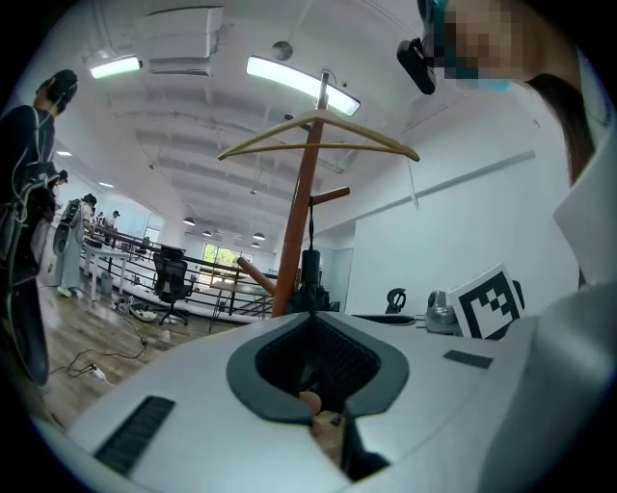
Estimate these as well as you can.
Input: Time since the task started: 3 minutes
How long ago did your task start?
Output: 3 minutes ago
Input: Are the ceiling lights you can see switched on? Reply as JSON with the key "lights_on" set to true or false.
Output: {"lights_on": true}
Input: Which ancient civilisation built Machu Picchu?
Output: Machu Picchu was built by the Inca in the 15th century.
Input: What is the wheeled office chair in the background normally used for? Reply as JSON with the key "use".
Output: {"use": "sitting on, usually at a desk"}
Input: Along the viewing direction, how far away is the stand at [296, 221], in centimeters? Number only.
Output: 25
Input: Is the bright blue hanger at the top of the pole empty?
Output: It's empty, but tan, not blue.
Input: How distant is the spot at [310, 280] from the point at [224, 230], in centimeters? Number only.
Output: 527
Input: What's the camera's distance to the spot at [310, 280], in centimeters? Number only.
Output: 24
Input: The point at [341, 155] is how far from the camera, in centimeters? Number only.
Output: 243
